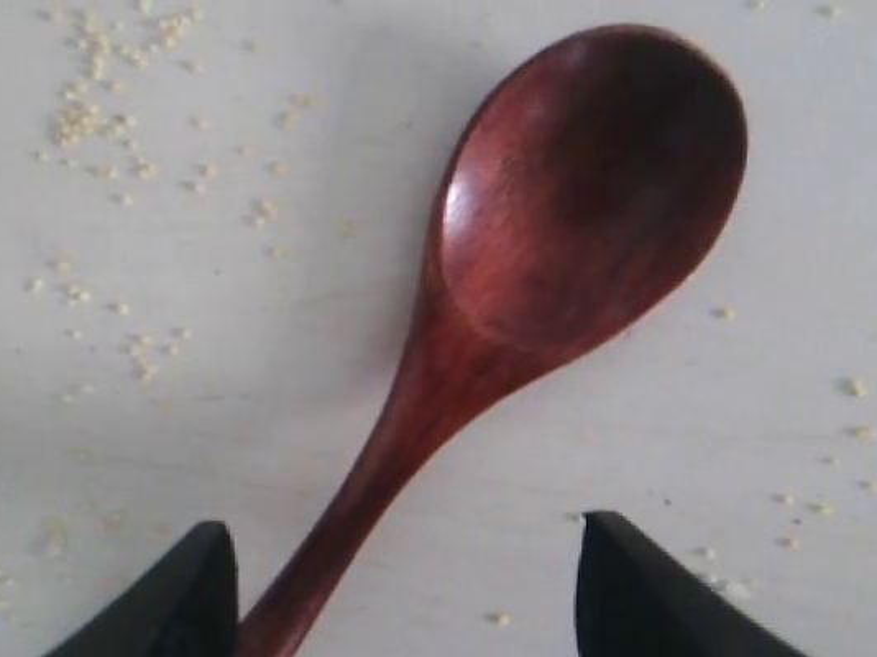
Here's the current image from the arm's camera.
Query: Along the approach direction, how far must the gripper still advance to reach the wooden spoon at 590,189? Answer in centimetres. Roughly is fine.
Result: Around 3 centimetres.
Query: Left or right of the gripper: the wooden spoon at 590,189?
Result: Right.
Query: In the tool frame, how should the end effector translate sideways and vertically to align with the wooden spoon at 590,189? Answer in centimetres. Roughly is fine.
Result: 3 centimetres to the right and 5 centimetres up.
